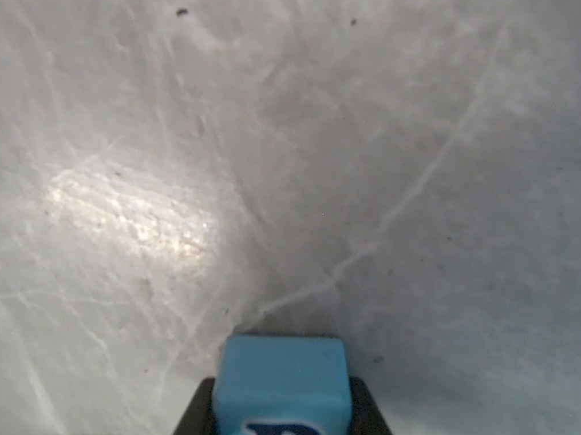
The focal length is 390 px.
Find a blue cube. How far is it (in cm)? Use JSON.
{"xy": [281, 402], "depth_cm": 7.9}
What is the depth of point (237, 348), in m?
0.091
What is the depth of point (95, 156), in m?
0.086
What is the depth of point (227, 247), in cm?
9.0
